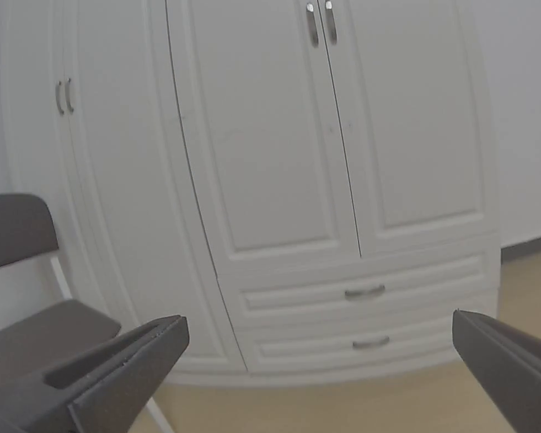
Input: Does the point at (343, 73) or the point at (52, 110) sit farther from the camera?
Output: point at (52, 110)
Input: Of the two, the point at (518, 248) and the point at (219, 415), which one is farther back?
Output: point at (518, 248)
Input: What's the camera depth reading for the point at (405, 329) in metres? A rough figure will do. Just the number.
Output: 0.76
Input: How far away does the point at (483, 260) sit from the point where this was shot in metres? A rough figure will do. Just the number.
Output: 0.66
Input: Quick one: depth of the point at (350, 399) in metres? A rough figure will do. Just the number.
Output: 0.79
